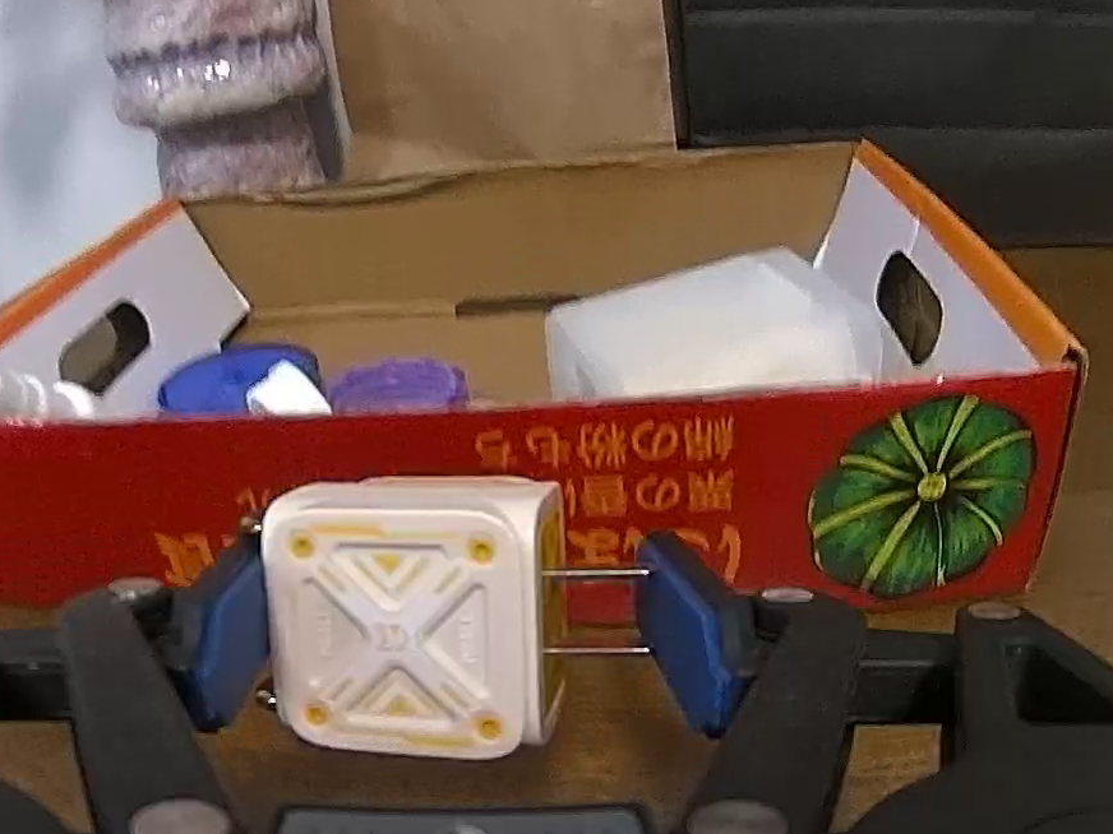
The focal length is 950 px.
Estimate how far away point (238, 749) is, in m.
0.210
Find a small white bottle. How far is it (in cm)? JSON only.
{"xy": [0, 392], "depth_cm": 23.4}
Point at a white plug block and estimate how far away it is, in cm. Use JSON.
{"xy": [409, 634], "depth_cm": 12.2}
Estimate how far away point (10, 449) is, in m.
0.235
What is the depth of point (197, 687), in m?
0.091
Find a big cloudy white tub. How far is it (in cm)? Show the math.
Pixel: (698, 327)
Edges: (547, 338), (877, 311)
Size in pixels = √((877 - 547)² + (338 - 311)²) = 331 px
True size ≈ 9.7 cm
Distance = focal length · true size / size in pixels = 950 · 9.7 / 331 = 27.8 cm
